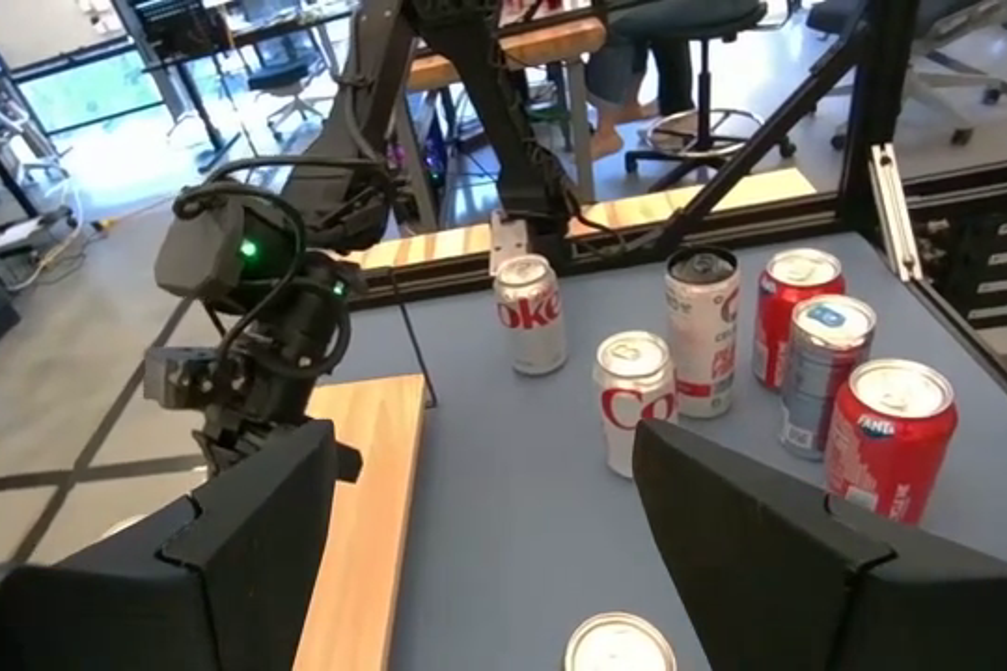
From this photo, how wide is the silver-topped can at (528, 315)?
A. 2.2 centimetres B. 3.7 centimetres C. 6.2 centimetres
C
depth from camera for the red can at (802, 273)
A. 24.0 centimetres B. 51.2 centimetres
B
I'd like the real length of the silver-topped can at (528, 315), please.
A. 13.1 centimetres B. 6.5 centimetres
A
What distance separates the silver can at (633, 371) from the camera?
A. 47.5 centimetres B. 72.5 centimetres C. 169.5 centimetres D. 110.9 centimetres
A
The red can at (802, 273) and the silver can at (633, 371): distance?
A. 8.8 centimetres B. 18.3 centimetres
B
